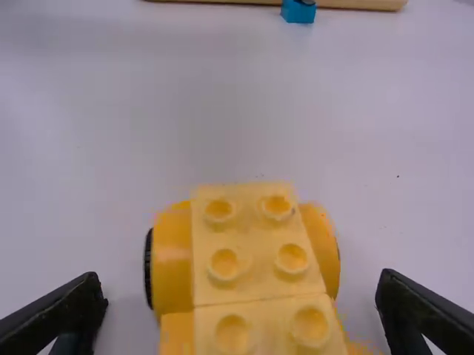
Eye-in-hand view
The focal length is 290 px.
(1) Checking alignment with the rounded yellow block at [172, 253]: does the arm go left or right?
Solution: left
